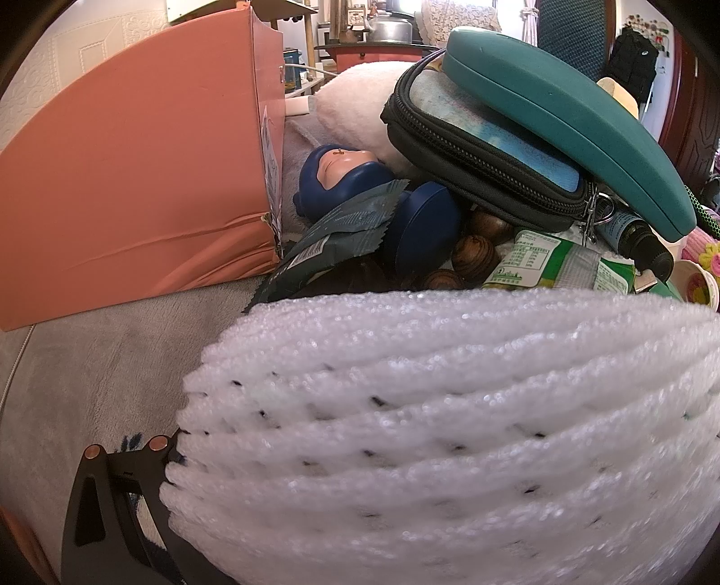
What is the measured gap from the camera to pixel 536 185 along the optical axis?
0.481 ft

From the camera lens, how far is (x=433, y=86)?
7.17 inches

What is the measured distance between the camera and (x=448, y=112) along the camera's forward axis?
0.175 meters

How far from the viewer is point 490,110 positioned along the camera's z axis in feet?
0.554

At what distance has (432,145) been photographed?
0.558 ft

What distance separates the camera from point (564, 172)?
0.152 meters

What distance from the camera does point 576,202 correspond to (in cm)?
14.4

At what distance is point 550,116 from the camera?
133 millimetres
